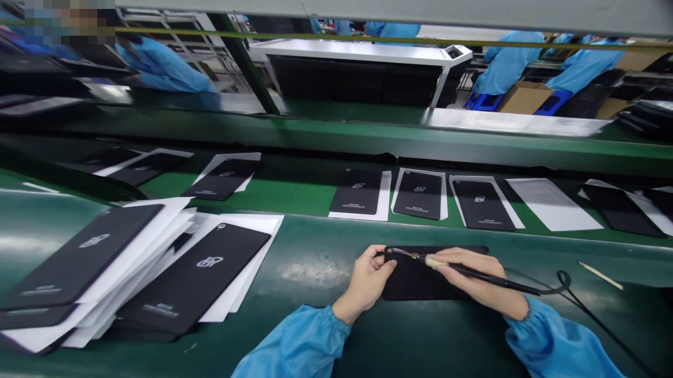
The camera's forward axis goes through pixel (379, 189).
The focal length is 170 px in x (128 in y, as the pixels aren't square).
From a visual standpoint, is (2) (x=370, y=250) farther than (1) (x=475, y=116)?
No

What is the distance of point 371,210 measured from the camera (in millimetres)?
449

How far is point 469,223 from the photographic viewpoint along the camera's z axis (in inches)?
17.30

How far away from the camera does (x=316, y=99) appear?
100.4 centimetres

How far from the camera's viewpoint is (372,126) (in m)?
0.777

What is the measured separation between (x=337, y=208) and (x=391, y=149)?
0.363 meters

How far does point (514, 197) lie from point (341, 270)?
56.2cm

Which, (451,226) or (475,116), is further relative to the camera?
(475,116)

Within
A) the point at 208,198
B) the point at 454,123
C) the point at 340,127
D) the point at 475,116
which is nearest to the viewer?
the point at 208,198

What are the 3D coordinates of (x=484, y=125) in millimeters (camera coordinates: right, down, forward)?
(526, -426, 841)

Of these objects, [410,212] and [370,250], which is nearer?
[370,250]

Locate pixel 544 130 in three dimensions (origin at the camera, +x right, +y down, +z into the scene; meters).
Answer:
(0.812, -0.382, 0.823)

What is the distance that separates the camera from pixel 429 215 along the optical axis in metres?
0.445

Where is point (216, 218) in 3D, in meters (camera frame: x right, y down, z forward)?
(-0.395, 0.093, 0.402)

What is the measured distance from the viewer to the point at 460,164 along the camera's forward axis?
2.013 feet

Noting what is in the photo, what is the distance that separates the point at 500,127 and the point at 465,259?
90.9cm

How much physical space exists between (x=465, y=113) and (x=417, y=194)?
882 mm

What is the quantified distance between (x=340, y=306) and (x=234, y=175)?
566mm

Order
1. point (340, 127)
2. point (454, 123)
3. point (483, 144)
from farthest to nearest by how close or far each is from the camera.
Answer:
point (454, 123), point (340, 127), point (483, 144)

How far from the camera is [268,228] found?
0.392 m

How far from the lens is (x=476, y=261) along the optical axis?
0.239 m

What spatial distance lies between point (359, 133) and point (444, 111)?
0.663 metres

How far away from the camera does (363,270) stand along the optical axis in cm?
29.2
